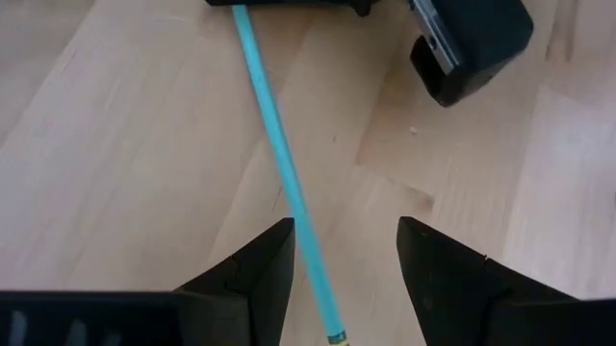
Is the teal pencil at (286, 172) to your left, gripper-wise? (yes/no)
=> Yes.
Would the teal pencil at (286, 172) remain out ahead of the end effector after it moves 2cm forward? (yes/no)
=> Yes.
